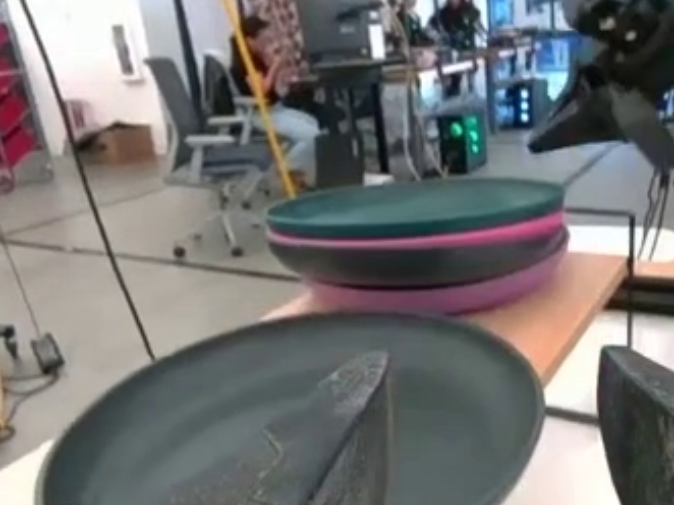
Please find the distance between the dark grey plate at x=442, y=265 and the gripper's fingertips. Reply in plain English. Something like 25 centimeters.
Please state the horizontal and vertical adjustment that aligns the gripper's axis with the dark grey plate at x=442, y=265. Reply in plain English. Move the gripper 1 centimeter left and 6 centimeters down.
